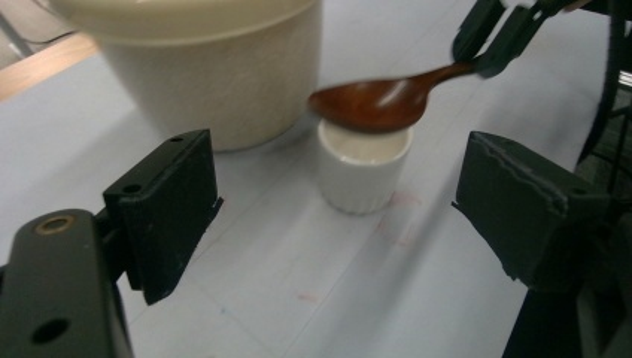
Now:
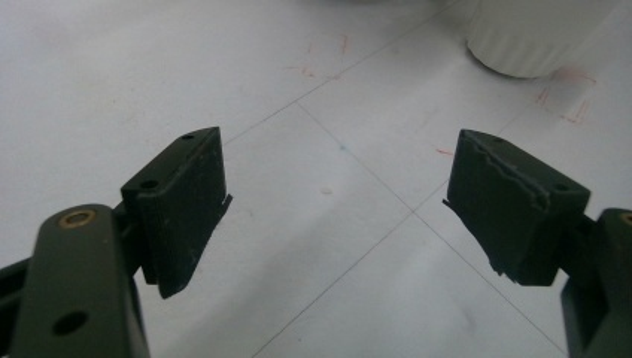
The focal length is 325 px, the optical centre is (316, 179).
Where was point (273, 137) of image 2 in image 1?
[166, 313]
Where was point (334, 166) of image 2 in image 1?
[216, 331]
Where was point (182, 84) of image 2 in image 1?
hidden
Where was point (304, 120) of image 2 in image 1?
[192, 289]
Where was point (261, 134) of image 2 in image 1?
[156, 312]
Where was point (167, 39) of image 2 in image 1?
hidden
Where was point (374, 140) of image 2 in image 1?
[249, 298]
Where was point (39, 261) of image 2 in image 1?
on the gripper
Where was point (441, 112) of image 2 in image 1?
[302, 257]
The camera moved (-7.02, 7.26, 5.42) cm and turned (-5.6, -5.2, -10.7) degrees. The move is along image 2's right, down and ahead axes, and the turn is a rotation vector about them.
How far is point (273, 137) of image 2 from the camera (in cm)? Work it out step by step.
In image 1: (166, 313)
Lens distortion: small
With the camera's turn undone = (166, 313) rotated by (5.6, 5.2, 10.7) degrees = (187, 248)
Disparity in y = 248 - 137 = 111 px
Pixels from centre = 248 - 179 = 69 px
Depth = (focal length * move down - pixels from centre * move ahead) / disparity = (325 * 7.26 - 69 * 5.42) / 111 = (2359.5 - 373.98) / 111 = 1985.52 / 111 = 17.9 cm
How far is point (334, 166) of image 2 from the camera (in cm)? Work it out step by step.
In image 1: (216, 331)
Lens distortion: small
With the camera's turn undone = (216, 331) rotated by (5.6, 5.2, 10.7) degrees = (229, 274)
Disparity in y = 274 - 166 = 108 px
Pixels from centre = 274 - 179 = 95 px
Depth = (focal length * move down - pixels from centre * move ahead) / disparity = (325 * 7.26 - 95 * 5.42) / 108 = (2359.5 - 514.9) / 108 = 1844.6 / 108 = 17.1 cm
